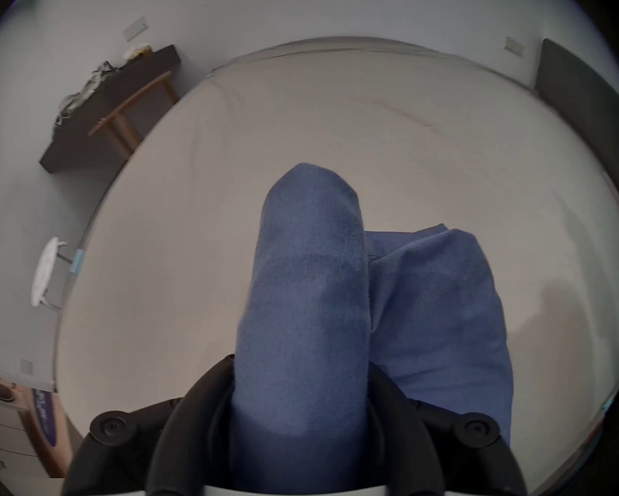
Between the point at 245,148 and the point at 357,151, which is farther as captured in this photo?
the point at 245,148

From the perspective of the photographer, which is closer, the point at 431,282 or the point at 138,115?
the point at 431,282

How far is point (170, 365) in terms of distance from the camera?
137 millimetres

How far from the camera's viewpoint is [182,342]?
146mm

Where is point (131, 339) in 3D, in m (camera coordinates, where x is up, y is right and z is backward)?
(-0.093, -0.181, -0.150)

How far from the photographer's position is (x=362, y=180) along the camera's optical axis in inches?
8.13

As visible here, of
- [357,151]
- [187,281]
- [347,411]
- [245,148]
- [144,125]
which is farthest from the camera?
[144,125]

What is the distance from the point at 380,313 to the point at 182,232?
209mm

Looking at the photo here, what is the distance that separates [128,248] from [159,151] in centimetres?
23.3

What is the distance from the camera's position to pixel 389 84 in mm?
344

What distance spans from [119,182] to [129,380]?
397 millimetres

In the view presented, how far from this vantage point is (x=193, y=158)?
0.909 feet

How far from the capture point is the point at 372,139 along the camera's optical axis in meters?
0.240

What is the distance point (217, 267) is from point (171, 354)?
0.091 metres

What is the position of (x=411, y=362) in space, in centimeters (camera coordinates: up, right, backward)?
(-7.4, 6.9, -11.7)

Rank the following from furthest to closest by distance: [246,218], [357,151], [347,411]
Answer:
[357,151] > [246,218] > [347,411]

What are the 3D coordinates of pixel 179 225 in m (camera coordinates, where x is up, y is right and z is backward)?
(0.027, -0.147, -0.210)

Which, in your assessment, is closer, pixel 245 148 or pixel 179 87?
pixel 245 148

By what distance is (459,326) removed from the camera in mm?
121

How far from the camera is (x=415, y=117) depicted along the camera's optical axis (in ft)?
0.869

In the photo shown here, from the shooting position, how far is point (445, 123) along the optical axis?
255 mm

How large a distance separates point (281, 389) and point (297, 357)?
0.041ft

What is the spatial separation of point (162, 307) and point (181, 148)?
288 millimetres
